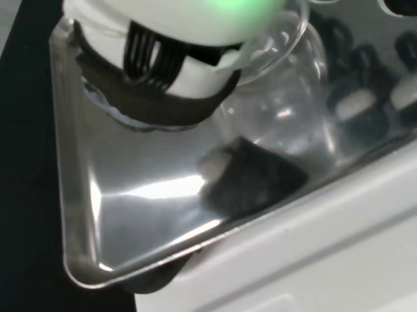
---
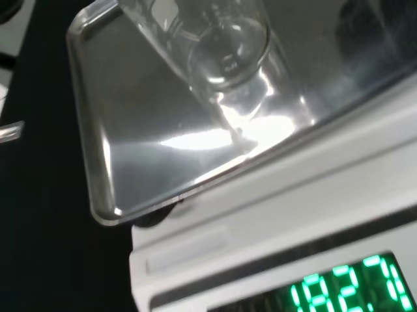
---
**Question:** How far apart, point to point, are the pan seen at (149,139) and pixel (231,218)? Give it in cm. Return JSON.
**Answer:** {"value_cm": 5.7}

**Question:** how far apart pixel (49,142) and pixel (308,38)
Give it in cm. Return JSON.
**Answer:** {"value_cm": 24.6}

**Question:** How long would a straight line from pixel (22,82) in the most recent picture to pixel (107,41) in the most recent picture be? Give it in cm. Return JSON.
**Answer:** {"value_cm": 20.2}

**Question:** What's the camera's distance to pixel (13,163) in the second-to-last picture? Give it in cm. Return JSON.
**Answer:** {"value_cm": 29.5}

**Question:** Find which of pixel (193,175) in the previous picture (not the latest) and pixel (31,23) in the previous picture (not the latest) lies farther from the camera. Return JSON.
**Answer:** {"value": "pixel (31,23) in the previous picture (not the latest)"}

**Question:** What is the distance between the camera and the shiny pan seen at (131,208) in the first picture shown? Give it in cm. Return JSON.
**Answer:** {"value_cm": 13.6}

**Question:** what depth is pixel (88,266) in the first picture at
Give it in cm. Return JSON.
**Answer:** {"value_cm": 12.6}

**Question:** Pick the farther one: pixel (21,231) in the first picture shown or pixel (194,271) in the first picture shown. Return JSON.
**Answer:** {"value": "pixel (21,231) in the first picture shown"}

